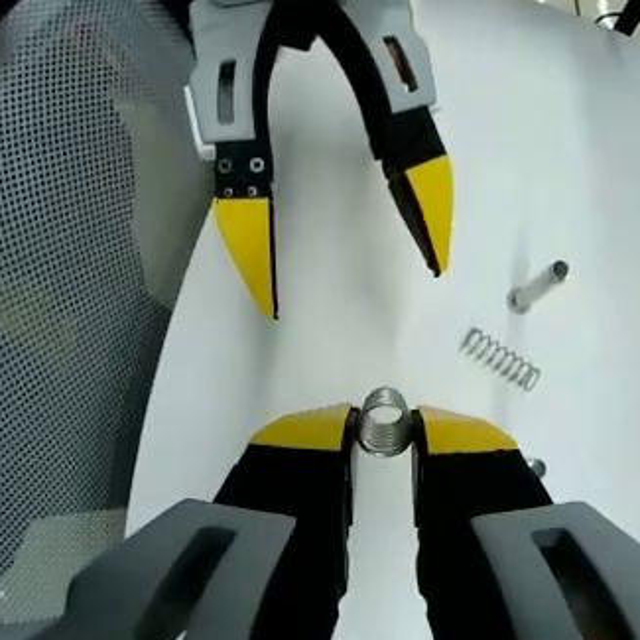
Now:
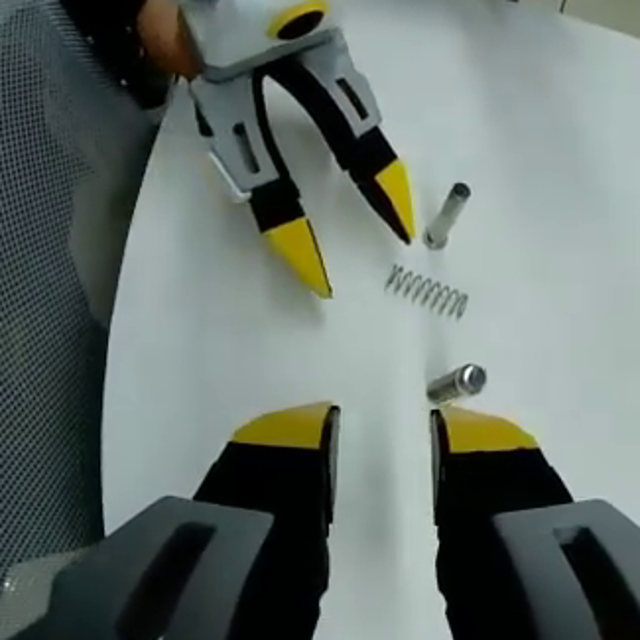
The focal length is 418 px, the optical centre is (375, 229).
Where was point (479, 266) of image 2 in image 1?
[557, 340]
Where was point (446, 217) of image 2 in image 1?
[538, 288]
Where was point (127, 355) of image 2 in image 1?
[179, 370]
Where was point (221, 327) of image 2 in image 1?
[283, 361]
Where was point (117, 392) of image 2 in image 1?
[163, 405]
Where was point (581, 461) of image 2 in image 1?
hidden
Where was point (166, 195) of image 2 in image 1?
hidden
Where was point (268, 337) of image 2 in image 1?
[330, 381]
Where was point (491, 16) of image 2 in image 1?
[608, 52]
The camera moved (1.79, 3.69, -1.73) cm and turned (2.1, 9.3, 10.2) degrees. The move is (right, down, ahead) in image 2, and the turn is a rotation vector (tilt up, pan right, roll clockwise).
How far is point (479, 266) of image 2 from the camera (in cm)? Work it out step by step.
In image 1: (557, 340)
Lens distortion: too large to triangulate
Depth by eye ~ 27.8 cm
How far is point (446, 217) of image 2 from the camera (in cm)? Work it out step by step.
In image 1: (538, 288)
Lens distortion: too large to triangulate
Depth by eye ~ 25.0 cm
